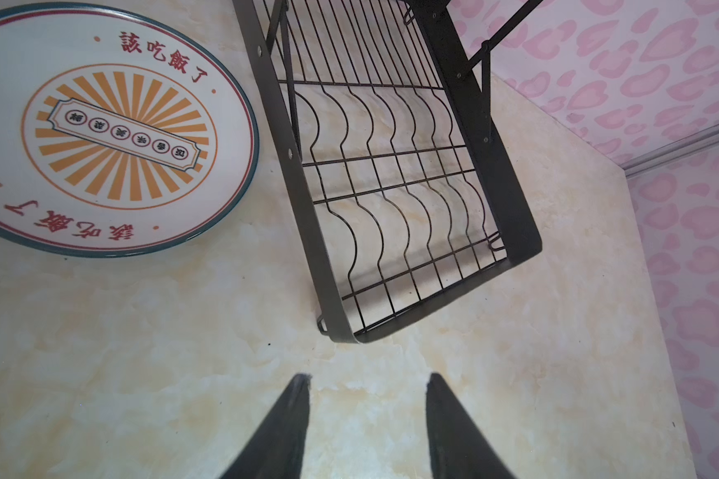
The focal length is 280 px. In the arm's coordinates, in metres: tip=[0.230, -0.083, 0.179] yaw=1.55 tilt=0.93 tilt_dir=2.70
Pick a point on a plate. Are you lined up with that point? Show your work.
Plate: at (119, 130)
Spot straight below the gripper: (272, 358)
Offset right in the picture ≈ -0.141 m
Offset up in the picture ≈ 0.166 m
Picture right, in the arm's axes = (cos(yaw), sin(yaw)) = (cos(1.55), sin(1.55)) = (0.021, 1.000)
Picture up, in the arm's axes = (-sin(yaw), cos(yaw)) = (-1.000, 0.021)
Move = offset right · picture right + offset up · picture up = -0.141 · (0.021, 1.000) + 0.166 · (-1.000, 0.021) = (-0.169, -0.138) m
Goal = tip + move = (0.230, -0.083) + (-0.169, -0.138) = (0.061, -0.221) m
Distance to move = √((-0.169)² + (-0.138)²) = 0.218 m
Lined up (within 0.02 m)? 0.218 ≥ 0.02, so no
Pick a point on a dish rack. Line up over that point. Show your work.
Dish rack: at (413, 215)
Spot straight below the gripper: (272, 358)
Offset right in the picture ≈ 0.150 m
Offset up in the picture ≈ 0.150 m
Picture right, in the arm's axes = (cos(yaw), sin(yaw)) = (cos(1.55), sin(1.55)) = (0.021, 1.000)
Picture up, in the arm's axes = (-sin(yaw), cos(yaw)) = (-1.000, 0.021)
Move = offset right · picture right + offset up · picture up = 0.150 · (0.021, 1.000) + 0.150 · (-1.000, 0.021) = (-0.147, 0.153) m
Goal = tip + move = (0.230, -0.083) + (-0.147, 0.153) = (0.083, 0.070) m
Distance to move = √((-0.147)² + 0.153²) = 0.212 m
Lined up already (within 0.02 m)? 0.212 ≥ 0.02, so no
